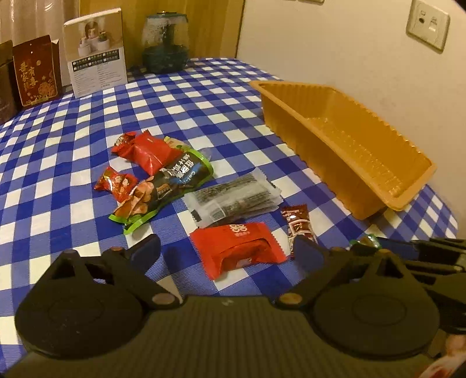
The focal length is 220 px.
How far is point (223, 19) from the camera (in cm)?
55.5
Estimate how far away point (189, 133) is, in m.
0.303
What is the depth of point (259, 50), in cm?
58.7
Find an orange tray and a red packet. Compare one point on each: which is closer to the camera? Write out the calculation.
Orange tray: pixel (371, 167), depth: about 29.9 cm
Red packet: pixel (229, 247), depth: about 15.6 cm
Compare the depths: 15.6 < 29.9
Closer to the camera: red packet
